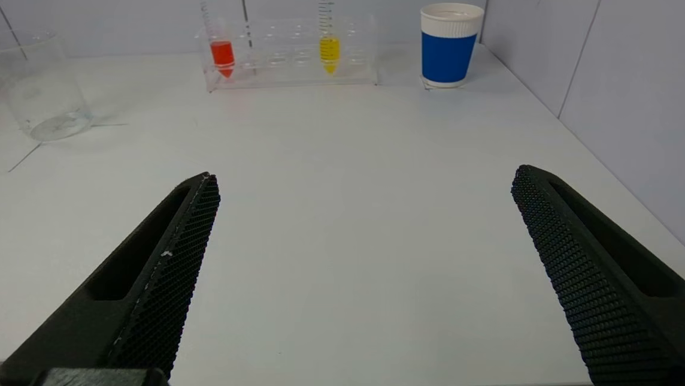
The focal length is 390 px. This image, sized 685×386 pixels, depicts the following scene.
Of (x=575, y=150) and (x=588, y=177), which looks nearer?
(x=588, y=177)

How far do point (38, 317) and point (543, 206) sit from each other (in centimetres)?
30.3

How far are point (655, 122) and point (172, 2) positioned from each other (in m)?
0.665

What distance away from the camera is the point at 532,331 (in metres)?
0.236

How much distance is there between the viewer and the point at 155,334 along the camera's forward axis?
80 mm

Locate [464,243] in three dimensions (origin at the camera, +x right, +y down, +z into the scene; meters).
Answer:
(0.092, 0.038, 0.296)

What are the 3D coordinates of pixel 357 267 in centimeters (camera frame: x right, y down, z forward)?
(1.1, 5.3, 28.0)

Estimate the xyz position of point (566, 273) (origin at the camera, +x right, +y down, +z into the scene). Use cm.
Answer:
(5.5, 2.0, 9.6)

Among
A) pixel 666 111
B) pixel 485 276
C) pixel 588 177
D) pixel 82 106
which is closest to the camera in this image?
pixel 485 276

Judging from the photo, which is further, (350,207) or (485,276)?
(350,207)

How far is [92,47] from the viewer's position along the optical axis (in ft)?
2.198

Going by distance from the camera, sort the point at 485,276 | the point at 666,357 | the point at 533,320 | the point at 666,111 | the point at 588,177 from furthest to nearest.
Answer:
the point at 588,177 > the point at 666,111 > the point at 485,276 > the point at 533,320 > the point at 666,357

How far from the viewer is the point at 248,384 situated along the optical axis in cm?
21.3

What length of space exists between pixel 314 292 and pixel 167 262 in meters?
0.185

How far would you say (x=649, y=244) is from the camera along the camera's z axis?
29.3cm

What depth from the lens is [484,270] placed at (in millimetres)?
275

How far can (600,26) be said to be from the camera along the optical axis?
0.380 m

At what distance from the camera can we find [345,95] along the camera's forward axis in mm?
514

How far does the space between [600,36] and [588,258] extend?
390mm

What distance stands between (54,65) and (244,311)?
0.362 m

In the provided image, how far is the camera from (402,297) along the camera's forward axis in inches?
10.13

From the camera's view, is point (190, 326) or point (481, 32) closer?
point (190, 326)

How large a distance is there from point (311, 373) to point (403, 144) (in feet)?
0.858
